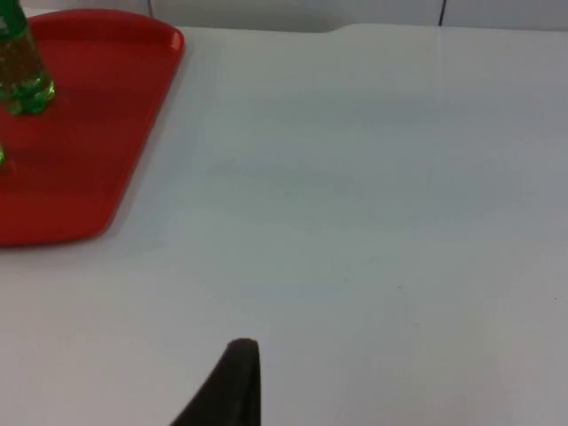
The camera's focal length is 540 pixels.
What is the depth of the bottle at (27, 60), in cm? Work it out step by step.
True span ≈ 10.0 cm
Endpoints: (27, 21), (27, 112)
Apparent span = 112 - 21 = 91 px
Depth = focal length · true span / apparent span = 540 · 10.0 / 91 = 59.3 cm
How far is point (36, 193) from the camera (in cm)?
54.4
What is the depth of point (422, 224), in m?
0.499
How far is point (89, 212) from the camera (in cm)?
52.3
